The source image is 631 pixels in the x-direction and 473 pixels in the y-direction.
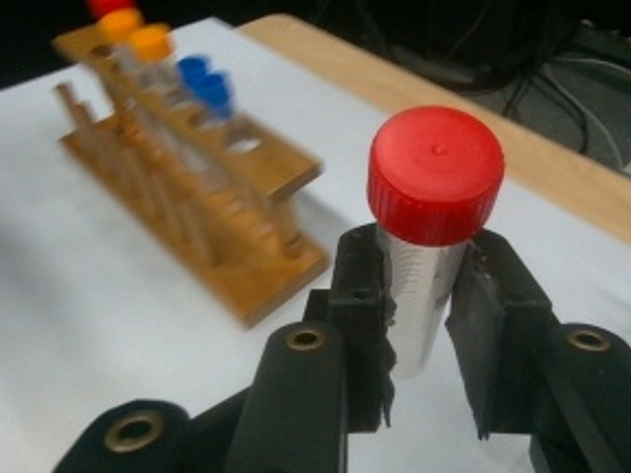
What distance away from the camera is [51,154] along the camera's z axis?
0.412 m

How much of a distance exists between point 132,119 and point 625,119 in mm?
1566

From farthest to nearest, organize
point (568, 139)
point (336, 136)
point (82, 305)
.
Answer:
point (568, 139) > point (336, 136) > point (82, 305)

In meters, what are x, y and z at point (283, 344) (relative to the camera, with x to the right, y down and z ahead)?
(-0.004, 0.016, 0.069)

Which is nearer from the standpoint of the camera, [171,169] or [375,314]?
[375,314]

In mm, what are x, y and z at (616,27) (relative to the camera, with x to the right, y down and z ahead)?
(1210, -844, 1782)

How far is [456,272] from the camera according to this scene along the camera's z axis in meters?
0.088

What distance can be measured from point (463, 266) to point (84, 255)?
11.97 inches

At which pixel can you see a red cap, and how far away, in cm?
[434, 176], 6.2 cm

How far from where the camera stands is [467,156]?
2.50 inches

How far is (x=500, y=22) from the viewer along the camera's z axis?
1406 millimetres

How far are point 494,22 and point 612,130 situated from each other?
0.503m

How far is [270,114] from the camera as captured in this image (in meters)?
0.435

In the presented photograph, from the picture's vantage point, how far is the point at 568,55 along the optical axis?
170.1 centimetres

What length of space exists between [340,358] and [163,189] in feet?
0.783

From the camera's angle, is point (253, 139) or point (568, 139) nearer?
point (253, 139)

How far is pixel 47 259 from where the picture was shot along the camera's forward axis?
13.12 inches

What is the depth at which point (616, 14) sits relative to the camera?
175.4cm
